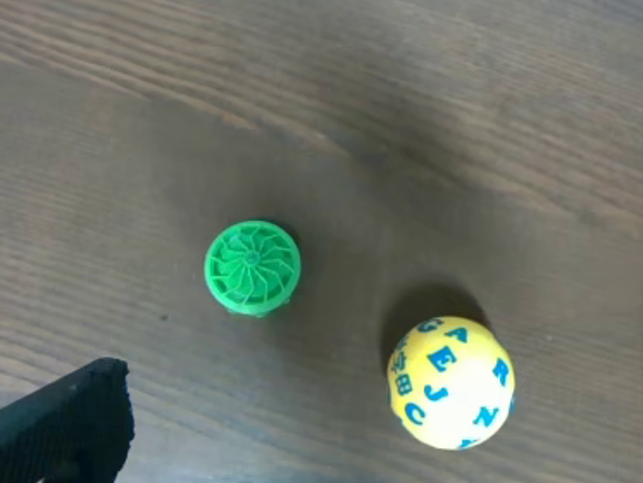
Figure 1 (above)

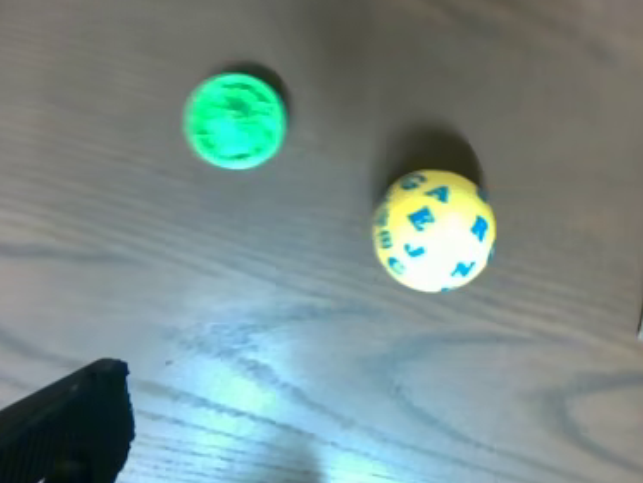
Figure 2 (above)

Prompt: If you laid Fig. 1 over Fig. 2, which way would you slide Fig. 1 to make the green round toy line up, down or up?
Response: up

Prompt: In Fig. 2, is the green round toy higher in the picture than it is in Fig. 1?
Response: yes

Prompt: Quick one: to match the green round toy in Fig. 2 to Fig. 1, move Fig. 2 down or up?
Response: down

